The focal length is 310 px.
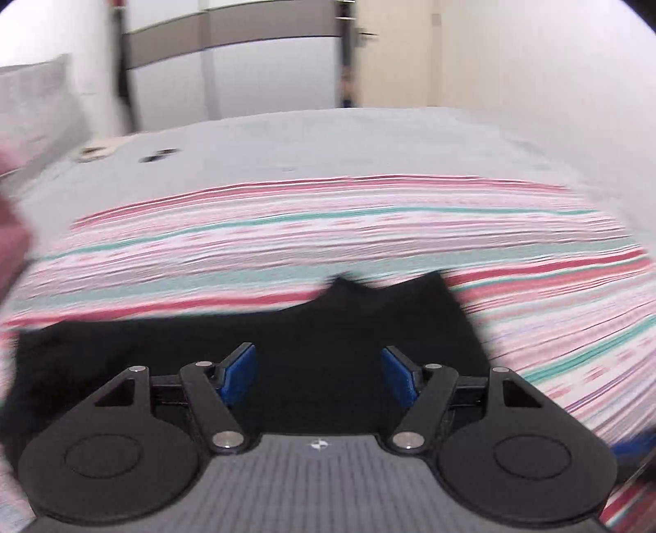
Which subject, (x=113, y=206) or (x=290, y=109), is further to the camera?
(x=290, y=109)

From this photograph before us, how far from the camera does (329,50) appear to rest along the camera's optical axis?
1.423 meters

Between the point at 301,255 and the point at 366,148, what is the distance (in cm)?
42.4

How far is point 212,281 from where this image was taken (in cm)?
31.5

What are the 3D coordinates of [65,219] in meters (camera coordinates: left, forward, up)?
(0.542, 0.477, 0.144)

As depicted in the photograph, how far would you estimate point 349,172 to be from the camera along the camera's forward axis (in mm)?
523

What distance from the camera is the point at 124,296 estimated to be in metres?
0.300

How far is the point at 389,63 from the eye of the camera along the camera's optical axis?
5.860 feet

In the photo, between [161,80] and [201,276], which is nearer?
[201,276]

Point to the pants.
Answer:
[287, 340]

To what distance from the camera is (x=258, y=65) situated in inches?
55.99

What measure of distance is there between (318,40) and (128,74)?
3.830 ft

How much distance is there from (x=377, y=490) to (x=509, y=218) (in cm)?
46.9

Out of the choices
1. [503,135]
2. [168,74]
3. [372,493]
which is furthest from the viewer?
[168,74]

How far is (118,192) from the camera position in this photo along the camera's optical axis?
54.8cm

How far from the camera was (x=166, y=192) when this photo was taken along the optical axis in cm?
51.2

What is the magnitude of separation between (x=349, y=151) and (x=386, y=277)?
0.419 meters

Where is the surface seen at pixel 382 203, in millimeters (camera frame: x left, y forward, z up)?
(-91, 430, 122)
